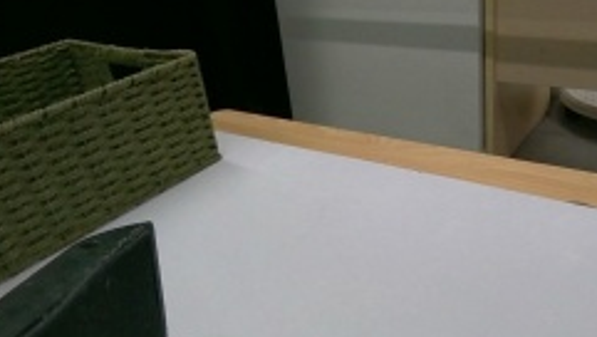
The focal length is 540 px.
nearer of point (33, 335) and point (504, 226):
point (33, 335)
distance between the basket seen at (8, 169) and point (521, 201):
0.421 m
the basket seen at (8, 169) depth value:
0.464 m
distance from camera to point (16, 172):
0.468 m
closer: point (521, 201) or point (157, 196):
point (521, 201)
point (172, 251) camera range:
0.473 m
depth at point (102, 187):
0.525 m
